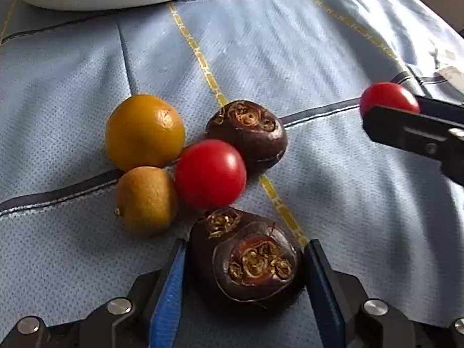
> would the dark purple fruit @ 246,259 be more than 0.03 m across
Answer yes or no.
Yes.
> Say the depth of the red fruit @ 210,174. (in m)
0.123
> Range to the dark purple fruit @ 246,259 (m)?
0.107
